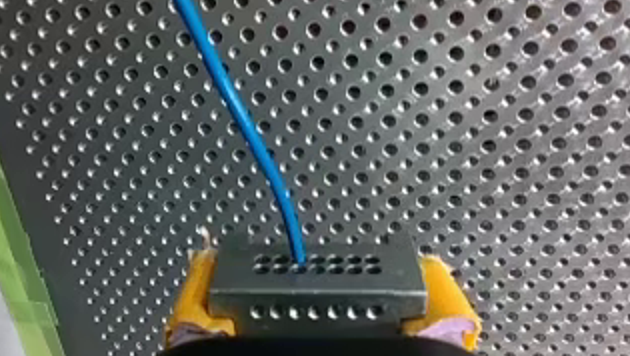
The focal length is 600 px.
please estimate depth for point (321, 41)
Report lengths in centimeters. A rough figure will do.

36 cm

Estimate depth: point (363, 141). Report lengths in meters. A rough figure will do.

0.39 m

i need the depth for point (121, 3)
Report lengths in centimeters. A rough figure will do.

36 cm

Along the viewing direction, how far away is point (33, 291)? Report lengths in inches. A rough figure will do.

20 in

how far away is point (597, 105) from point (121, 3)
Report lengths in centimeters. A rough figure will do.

29 cm

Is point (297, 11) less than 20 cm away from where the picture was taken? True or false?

false

